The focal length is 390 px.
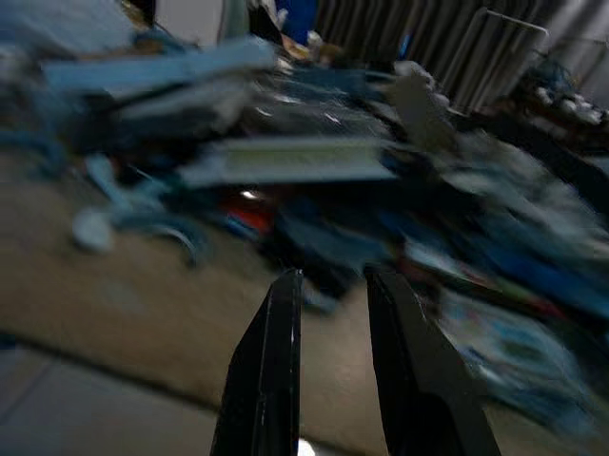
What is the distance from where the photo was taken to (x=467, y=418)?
2.42 inches

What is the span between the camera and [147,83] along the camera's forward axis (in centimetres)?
31.9

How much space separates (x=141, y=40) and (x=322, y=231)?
295 millimetres

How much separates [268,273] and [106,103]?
0.189 meters

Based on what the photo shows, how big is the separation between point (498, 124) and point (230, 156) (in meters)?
0.253

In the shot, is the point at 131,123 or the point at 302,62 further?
the point at 302,62

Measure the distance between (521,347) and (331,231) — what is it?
14.9 cm

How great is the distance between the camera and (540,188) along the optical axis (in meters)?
0.314

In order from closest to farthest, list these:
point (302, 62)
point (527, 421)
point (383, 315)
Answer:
point (383, 315), point (527, 421), point (302, 62)

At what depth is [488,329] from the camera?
0.791ft

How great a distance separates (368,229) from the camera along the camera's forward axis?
32.3cm

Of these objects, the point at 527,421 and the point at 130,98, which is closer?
the point at 527,421

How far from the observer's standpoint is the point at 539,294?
302 millimetres

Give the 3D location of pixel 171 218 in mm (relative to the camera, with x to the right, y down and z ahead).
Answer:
(-92, -2, 270)

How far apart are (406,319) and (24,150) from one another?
327 millimetres

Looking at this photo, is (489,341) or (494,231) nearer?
(489,341)

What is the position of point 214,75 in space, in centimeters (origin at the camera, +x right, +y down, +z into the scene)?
(-7.5, -12.1, 32.2)

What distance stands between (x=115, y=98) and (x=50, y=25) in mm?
138

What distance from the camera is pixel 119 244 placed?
23.4cm

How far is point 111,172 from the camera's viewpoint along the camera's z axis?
0.984ft

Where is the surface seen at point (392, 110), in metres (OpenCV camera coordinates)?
(0.080, -0.101, 0.355)

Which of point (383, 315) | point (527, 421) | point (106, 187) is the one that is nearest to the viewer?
point (383, 315)

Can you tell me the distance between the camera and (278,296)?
0.091m
